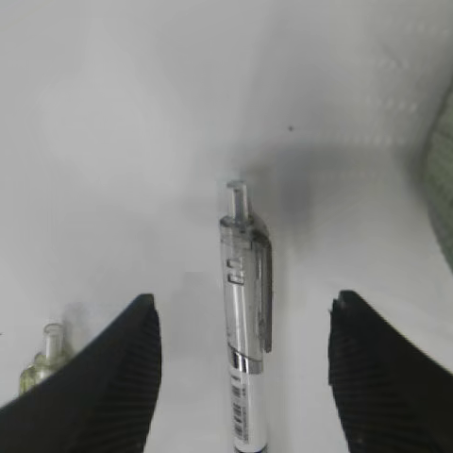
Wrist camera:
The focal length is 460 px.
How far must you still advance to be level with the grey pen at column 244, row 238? Roughly 0.9 inches.
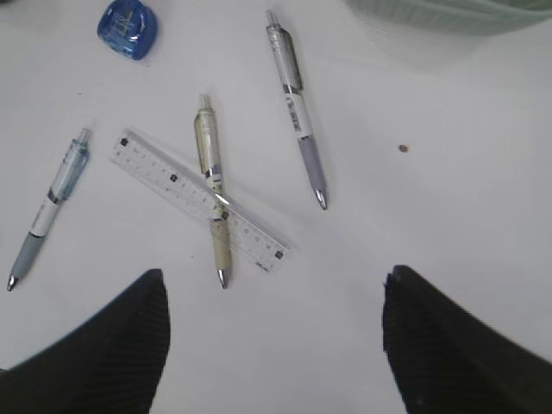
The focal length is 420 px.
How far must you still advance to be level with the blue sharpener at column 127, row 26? Roughly 9.3 inches.
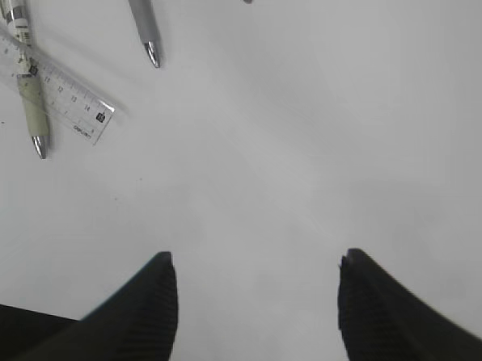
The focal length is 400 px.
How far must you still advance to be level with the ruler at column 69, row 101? Roughly 6.1 inches.
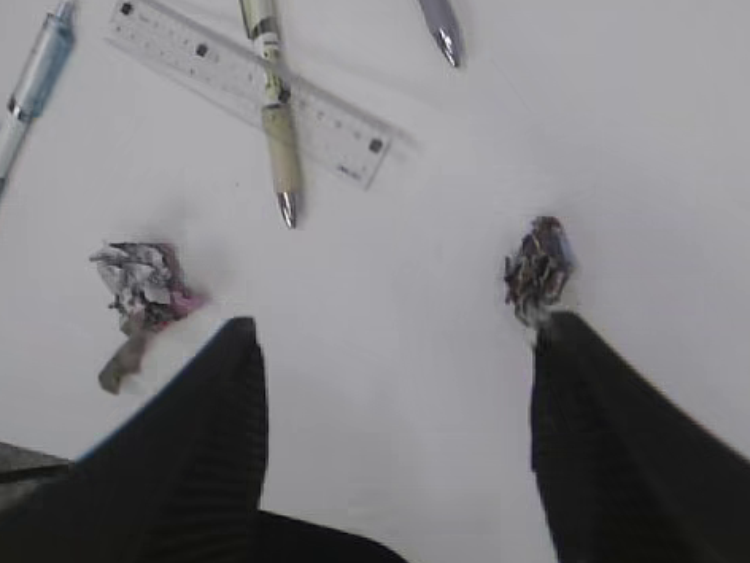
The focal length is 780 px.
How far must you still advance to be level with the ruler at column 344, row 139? Roughly 8.0 inches.
